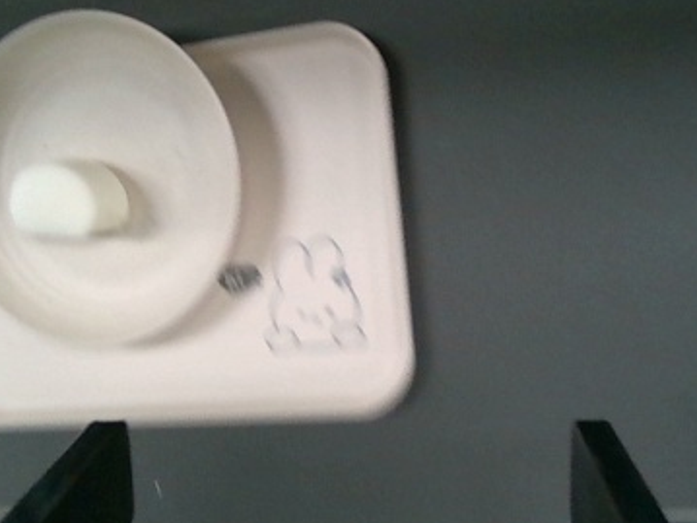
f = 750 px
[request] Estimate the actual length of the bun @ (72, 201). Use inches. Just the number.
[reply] 2.5
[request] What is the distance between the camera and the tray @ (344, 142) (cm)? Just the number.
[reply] 43.8
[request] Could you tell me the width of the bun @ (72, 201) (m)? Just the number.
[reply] 0.043
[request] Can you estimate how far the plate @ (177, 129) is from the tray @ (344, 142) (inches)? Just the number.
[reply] 4.2
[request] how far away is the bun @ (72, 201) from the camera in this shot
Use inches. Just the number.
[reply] 16.8
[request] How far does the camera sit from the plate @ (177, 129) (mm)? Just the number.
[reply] 464
